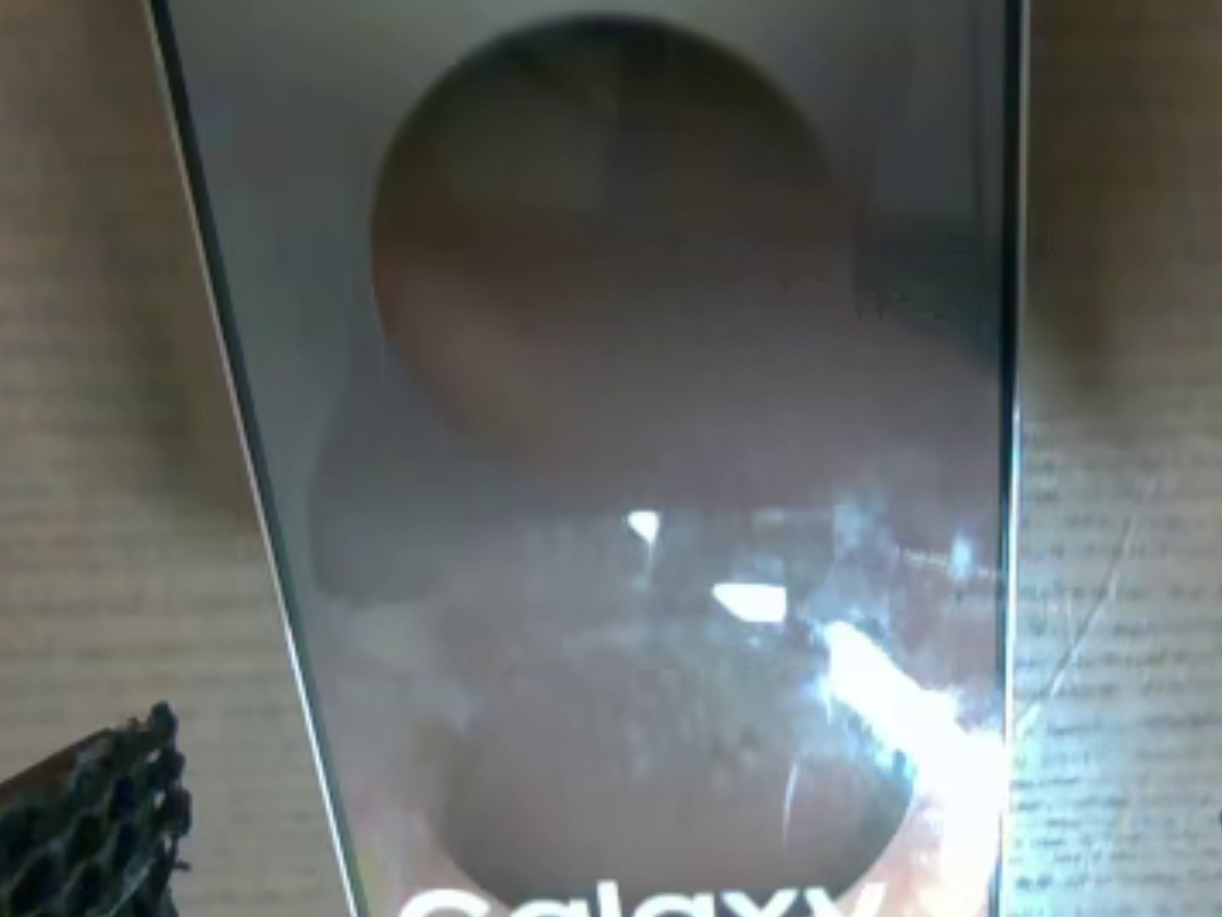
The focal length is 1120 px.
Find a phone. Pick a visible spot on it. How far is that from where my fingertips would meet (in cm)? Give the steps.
Where the fingertips would meet: pixel (725, 804), depth ≈ 9.5 cm
Phone: pixel (595, 32), depth ≈ 9.9 cm
Ahead = object depth - fingertip depth = 9.9 - 9.5 = 0.4 cm
Right of the fingertips ≈ -1.2 cm
Down from the fingertips ≈ -6.7 cm
Distance = √(ahead² + right² + down²) = √(0.4² + (-1.2)² + (-6.7)²) = 6.8 cm
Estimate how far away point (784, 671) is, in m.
0.120
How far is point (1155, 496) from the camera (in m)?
0.125
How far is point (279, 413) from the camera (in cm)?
11.0
